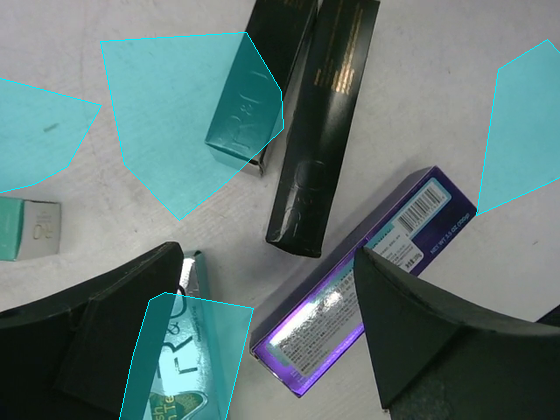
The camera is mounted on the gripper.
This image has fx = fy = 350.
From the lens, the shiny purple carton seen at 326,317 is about 9 in away.
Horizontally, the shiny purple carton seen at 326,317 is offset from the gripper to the right.
